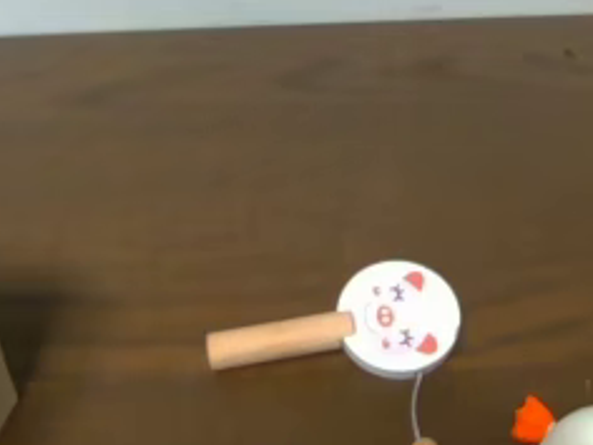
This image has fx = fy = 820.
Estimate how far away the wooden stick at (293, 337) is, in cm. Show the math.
Real size ≈ 5.8 cm
Edges: (207, 352), (353, 327)
Apparent size = √((353 − 207)² + (352 − 327)²) = 148 px
Distance from the camera = focal length × real size / apparent size = 820 × 5.8 / 148 = 32.1 cm
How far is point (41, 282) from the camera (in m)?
0.37
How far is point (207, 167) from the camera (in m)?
0.46
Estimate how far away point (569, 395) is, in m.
0.31
